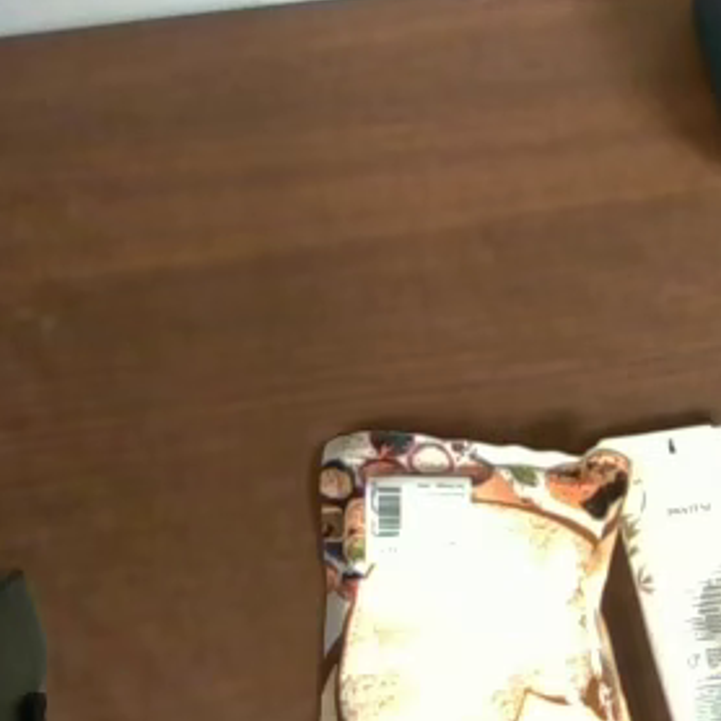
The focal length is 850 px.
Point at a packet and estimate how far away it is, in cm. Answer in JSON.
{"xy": [470, 527], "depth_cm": 39.4}
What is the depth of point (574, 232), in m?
0.461
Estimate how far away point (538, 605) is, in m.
0.386
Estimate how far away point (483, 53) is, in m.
0.488
